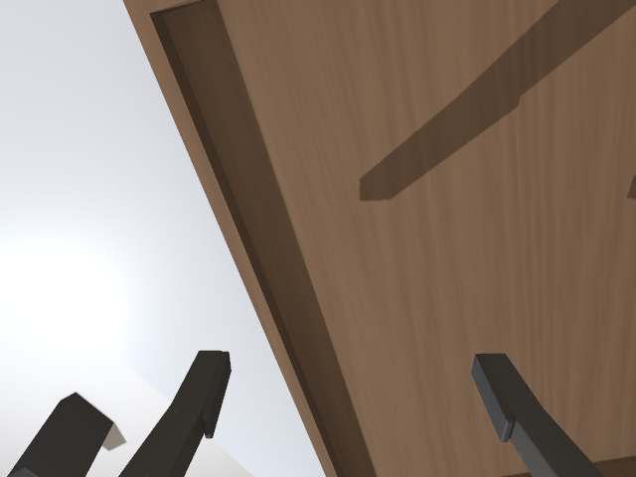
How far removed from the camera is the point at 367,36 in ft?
0.451

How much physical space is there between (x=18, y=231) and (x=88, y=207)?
3.5cm

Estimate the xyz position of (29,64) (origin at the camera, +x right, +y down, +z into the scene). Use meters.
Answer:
(-0.102, -0.062, 0.145)

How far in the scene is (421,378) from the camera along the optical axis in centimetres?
20.9

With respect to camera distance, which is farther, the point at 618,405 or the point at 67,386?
the point at 67,386

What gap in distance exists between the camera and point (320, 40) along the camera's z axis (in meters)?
0.138

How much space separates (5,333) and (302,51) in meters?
1.507

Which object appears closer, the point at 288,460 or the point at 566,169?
the point at 566,169

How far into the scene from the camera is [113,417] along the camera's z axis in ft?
4.672

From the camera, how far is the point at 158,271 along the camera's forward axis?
0.184 metres

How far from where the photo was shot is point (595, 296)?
0.607 feet

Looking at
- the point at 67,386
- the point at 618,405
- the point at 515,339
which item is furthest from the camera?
the point at 67,386

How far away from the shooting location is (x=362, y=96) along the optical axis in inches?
5.76

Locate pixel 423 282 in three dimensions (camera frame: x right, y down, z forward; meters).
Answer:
(0.047, 0.020, 0.182)

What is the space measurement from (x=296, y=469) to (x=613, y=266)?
7.96 inches

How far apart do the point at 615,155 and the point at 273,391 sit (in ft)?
0.614

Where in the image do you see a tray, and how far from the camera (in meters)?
(421, 211), 0.166 meters

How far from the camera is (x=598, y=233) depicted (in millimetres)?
170
